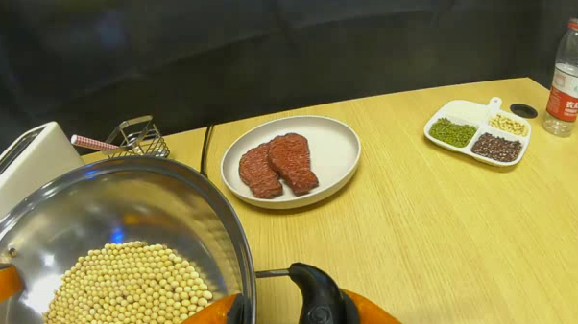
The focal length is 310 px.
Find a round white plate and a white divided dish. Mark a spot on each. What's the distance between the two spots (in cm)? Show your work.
Round white plate: at (329, 135), depth ≈ 49.5 cm
White divided dish: at (462, 111), depth ≈ 47.2 cm
Gap in the image plane ≈ 24.4 cm
Depth gap = 49.5 - 47.2 = 2.3 cm
Distance = sqrt(gap in the image plane^2 + depth gap^2) = sqrt(24.4^2 + 2.3^2) = 24.5 cm
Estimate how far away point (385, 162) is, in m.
0.428
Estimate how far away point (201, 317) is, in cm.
11.2
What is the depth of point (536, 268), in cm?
22.6
